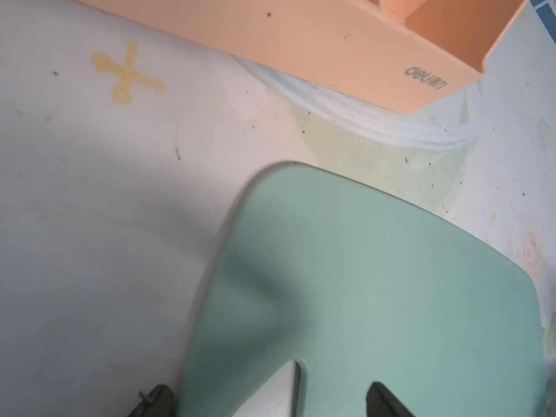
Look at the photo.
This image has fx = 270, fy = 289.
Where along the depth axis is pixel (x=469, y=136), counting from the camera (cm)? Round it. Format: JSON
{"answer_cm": 23}
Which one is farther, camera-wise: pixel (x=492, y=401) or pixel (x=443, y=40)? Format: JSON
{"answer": "pixel (x=492, y=401)"}
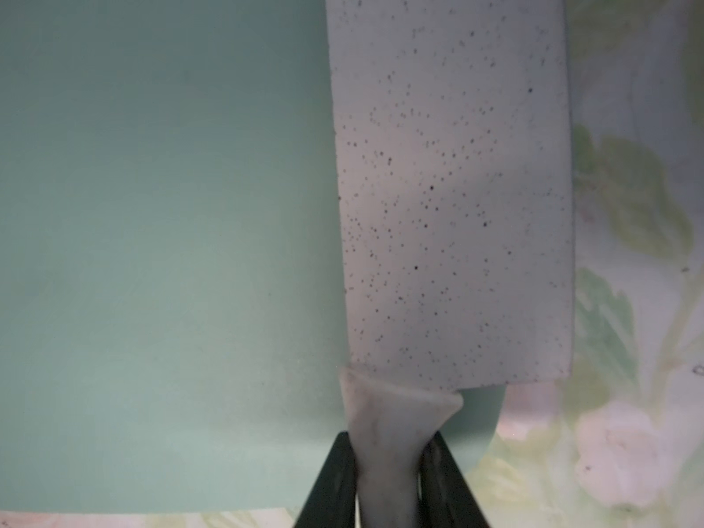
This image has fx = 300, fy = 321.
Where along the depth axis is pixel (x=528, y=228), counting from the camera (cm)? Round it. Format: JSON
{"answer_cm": 8}
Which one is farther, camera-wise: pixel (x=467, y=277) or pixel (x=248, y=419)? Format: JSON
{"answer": "pixel (x=248, y=419)"}
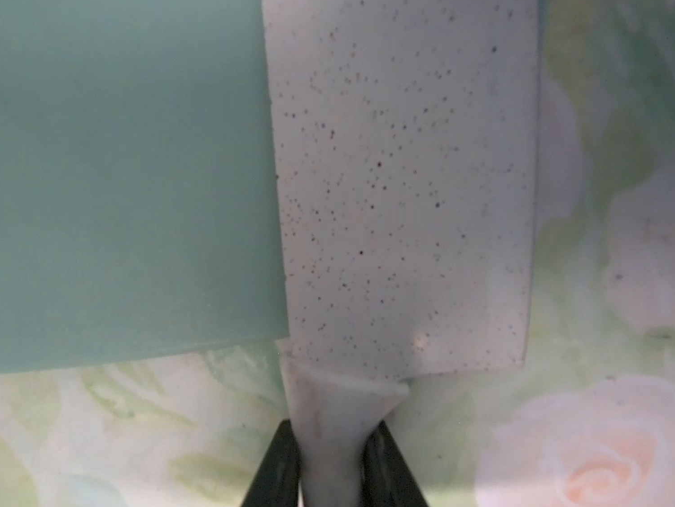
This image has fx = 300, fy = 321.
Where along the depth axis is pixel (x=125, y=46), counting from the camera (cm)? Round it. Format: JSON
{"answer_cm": 7}
